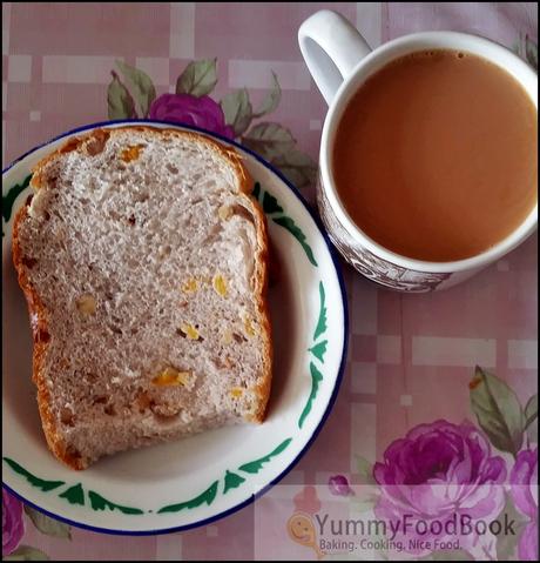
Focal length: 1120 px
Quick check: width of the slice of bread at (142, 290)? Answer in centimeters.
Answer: about 10.3 centimetres
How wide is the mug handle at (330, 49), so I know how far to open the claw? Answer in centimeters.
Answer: about 3.4 centimetres
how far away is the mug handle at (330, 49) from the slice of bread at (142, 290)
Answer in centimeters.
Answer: about 13.6 centimetres
